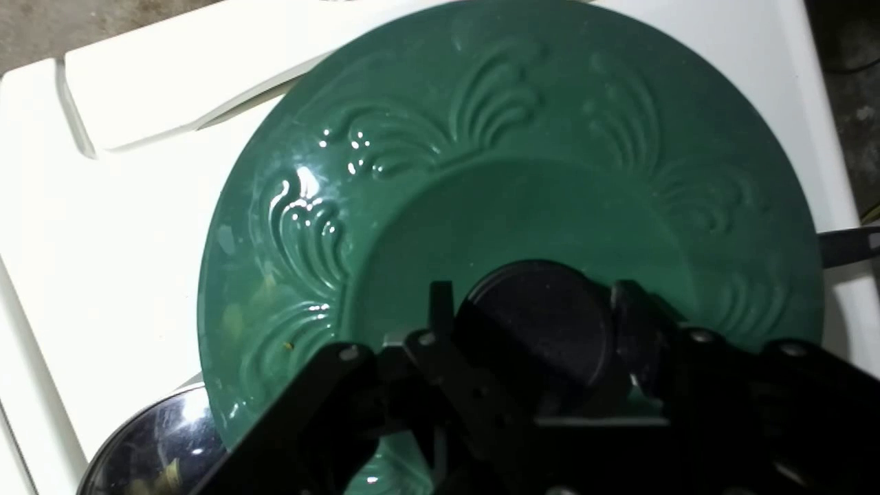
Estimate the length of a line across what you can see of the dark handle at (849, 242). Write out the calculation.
True size: about 2.4 cm
Endpoints: (848, 229), (853, 262)
Size in the image = sqrt((853 - 848)^2 + (262 - 229)^2) = 33 px
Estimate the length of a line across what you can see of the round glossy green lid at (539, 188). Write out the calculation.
True size: about 19.8 cm
Endpoints: (205, 248), (779, 146)
Size in the image = sqrt((779 - 205)^2 + (248 - 146)^2) = 583 px
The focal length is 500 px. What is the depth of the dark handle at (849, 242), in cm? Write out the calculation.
Depth = focal length * true size / size in the image = 500 * 2.4 / 33 = 36.4 cm
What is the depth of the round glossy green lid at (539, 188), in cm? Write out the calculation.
Depth = focal length * true size / size in the image = 500 * 19.8 / 583 = 17.0 cm
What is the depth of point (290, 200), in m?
0.167
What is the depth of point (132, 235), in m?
0.404
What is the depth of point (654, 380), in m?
0.134
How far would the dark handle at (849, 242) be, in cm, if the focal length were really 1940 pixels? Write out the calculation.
Depth = focal length * true size / size in the image = 1940 * 2.4 / 33 = 141.1 cm
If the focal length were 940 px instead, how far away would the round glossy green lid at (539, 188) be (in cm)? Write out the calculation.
Depth = focal length * true size / size in the image = 940 * 19.8 / 583 = 31.9 cm
